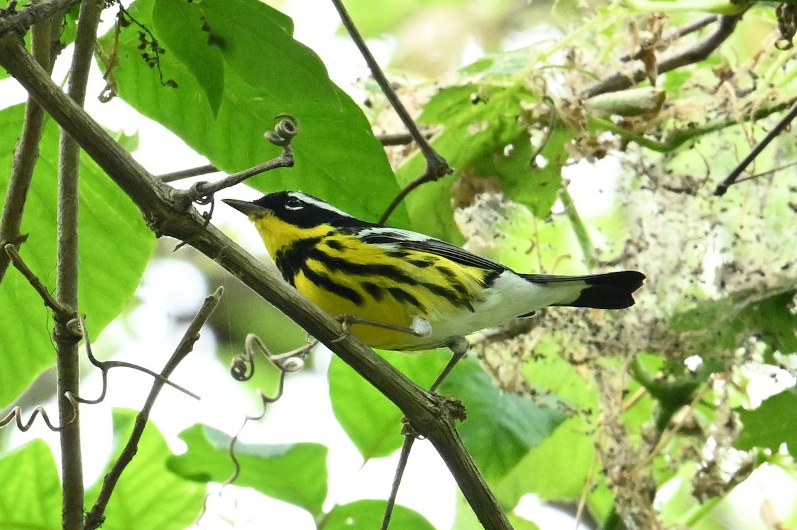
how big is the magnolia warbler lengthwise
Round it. Somewhere around 0.12 m.
